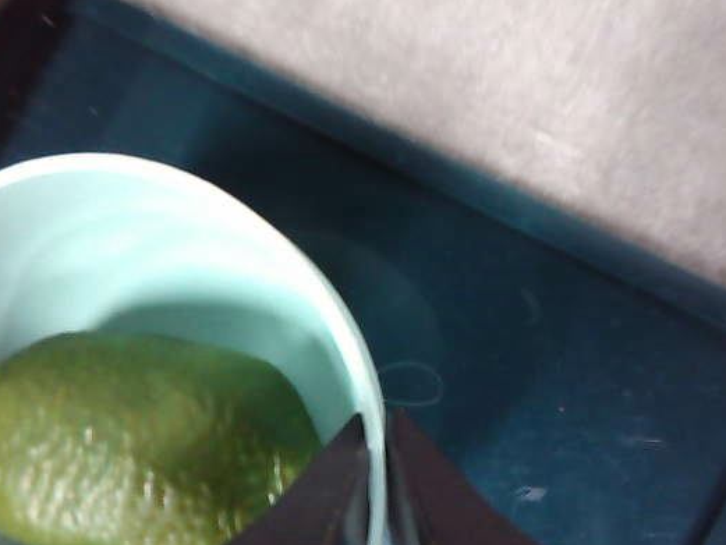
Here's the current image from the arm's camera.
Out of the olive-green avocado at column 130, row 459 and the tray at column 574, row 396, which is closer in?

The olive-green avocado.

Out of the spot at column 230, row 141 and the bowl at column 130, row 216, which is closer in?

The bowl at column 130, row 216.

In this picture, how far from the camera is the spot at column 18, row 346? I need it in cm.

About 16.3cm.

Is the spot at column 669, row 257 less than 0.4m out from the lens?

Yes.

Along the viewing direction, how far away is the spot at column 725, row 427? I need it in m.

About 0.163m.

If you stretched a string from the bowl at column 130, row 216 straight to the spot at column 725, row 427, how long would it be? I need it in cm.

About 16.0cm.

